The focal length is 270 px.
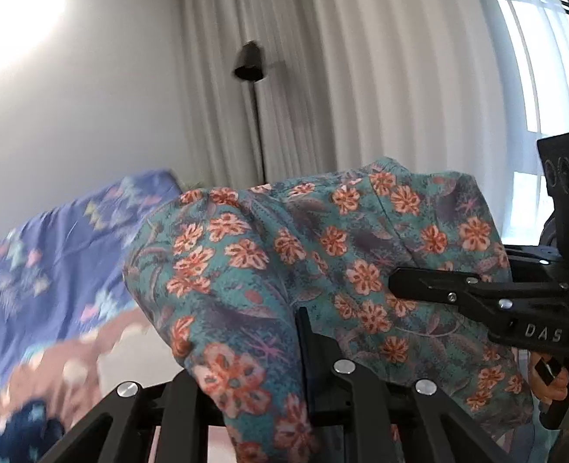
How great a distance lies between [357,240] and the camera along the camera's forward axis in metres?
0.17

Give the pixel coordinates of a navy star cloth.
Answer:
(10,449)

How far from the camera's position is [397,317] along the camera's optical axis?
0.497 ft

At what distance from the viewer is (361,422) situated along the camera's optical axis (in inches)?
2.05

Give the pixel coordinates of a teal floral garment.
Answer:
[281, 270]

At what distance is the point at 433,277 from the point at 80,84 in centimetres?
156.2

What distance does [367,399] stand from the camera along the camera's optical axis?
60 millimetres

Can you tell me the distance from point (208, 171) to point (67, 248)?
2.991 ft

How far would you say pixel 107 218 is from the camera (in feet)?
3.13

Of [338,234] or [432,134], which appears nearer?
[338,234]

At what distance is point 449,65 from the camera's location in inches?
25.67

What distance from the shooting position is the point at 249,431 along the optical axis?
0.186ft

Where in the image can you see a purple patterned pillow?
[19, 270]

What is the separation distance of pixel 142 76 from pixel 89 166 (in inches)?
23.83

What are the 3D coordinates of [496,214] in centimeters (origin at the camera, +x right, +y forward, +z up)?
(73.1, 71.0, 7.2)

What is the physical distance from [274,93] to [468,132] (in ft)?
2.59

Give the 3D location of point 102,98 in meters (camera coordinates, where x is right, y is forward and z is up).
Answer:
(-0.929, 1.017, 0.706)

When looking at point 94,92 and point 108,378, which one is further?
point 94,92

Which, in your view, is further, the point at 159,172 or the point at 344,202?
the point at 159,172

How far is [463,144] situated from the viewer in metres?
0.73
